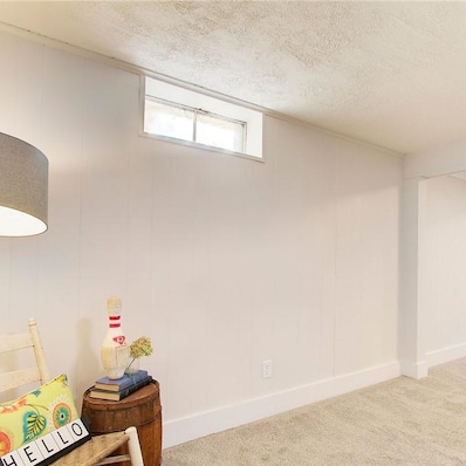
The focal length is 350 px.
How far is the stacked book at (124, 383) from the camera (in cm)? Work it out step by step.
Edges: (89, 391), (152, 379)
Physical span ≈ 31.0 cm
Span in the image = √((152 - 89)² + (391 - 379)²) = 64 px
Distance = focal length × physical span / span in the image = 350 × 31.0 / 64 = 169.5 cm
